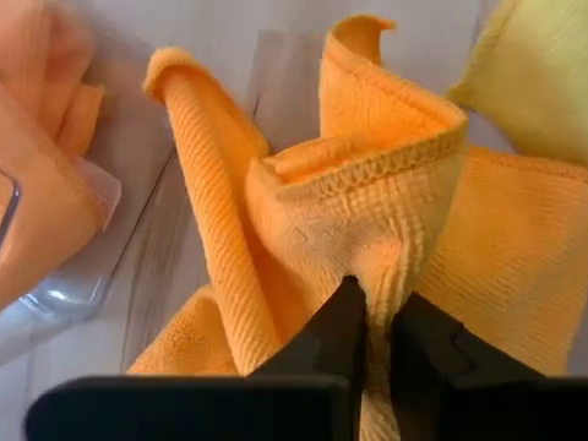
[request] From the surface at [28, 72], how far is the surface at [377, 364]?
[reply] ~16.2 cm
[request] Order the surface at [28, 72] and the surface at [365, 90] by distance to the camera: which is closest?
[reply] The surface at [365, 90]
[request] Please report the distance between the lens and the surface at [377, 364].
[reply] ~8.7 cm
